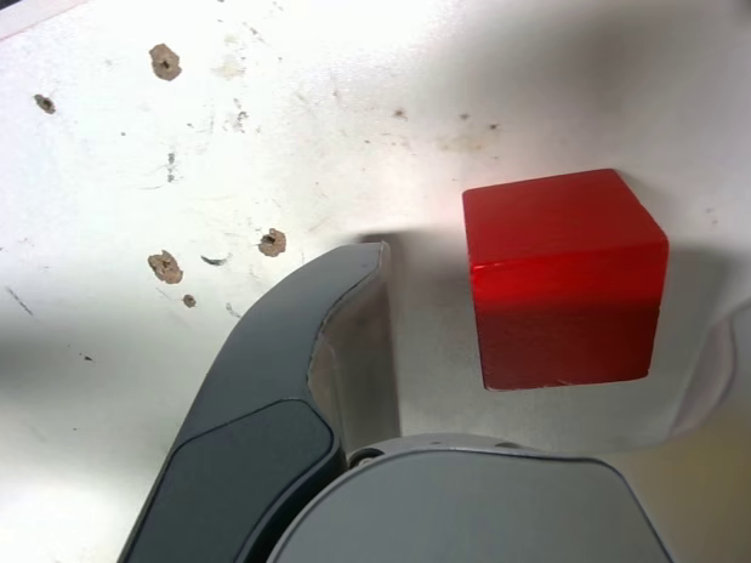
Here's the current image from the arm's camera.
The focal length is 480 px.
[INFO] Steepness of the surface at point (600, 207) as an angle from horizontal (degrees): 89
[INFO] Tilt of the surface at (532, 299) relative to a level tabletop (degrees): 8
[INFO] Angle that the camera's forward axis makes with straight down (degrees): 35
